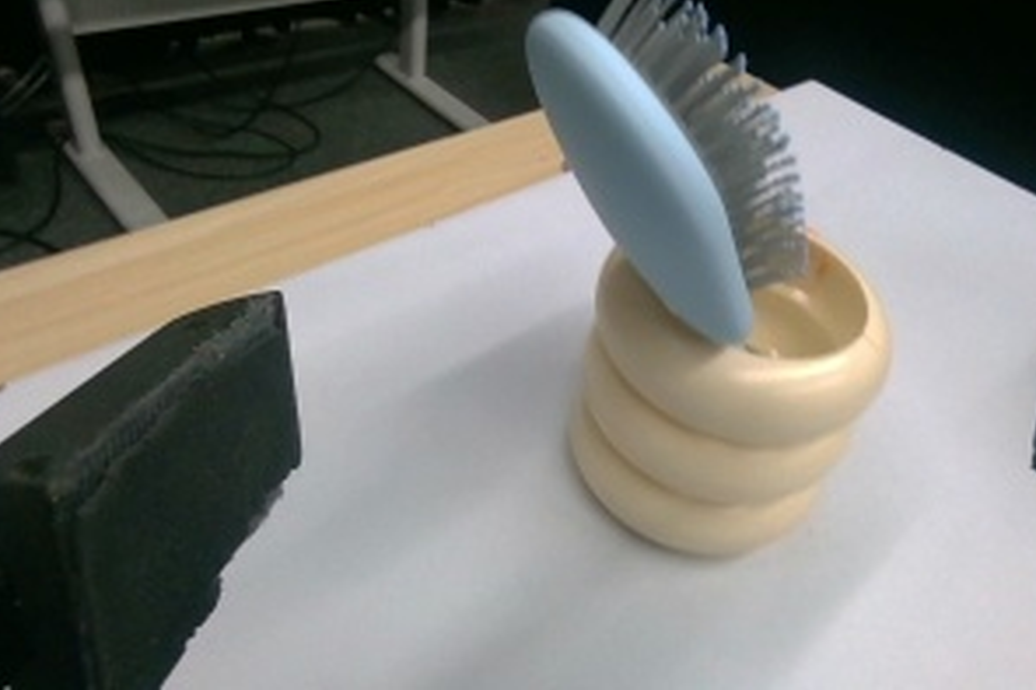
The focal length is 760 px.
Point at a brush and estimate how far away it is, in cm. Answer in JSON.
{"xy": [666, 127], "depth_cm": 15.6}
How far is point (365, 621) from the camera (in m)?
0.25
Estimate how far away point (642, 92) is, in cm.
15.5
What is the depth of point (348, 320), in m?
0.35
